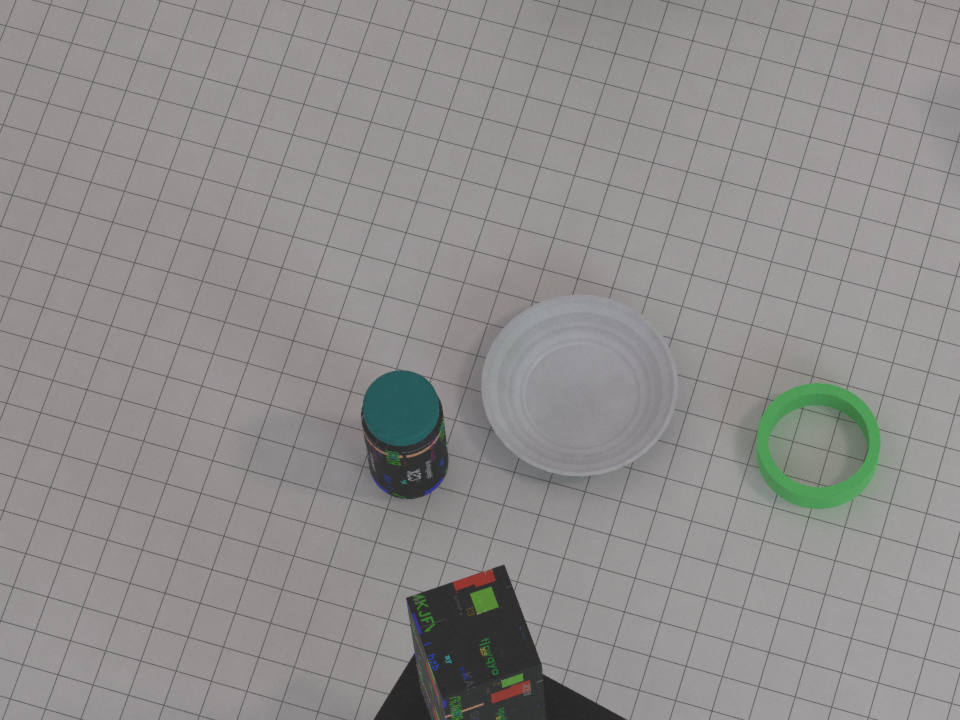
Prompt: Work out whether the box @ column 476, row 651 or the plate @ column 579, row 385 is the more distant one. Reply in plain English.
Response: I think the plate.

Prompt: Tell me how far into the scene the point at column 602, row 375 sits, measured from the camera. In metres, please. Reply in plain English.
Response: Looks like 3.04 m.

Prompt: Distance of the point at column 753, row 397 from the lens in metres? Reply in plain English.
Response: I'd say 3.04 m.

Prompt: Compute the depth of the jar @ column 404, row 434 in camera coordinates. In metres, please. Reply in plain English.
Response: Estimated at 2.91 m.

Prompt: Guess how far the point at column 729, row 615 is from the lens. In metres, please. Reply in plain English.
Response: Its depth is about 2.97 m.

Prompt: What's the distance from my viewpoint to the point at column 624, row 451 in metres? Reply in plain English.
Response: That's 3.01 m.

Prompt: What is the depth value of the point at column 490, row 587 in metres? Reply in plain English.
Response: I'd say 2.63 m.

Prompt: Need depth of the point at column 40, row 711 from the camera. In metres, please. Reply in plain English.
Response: The camera is 2.96 m from the point at column 40, row 711.

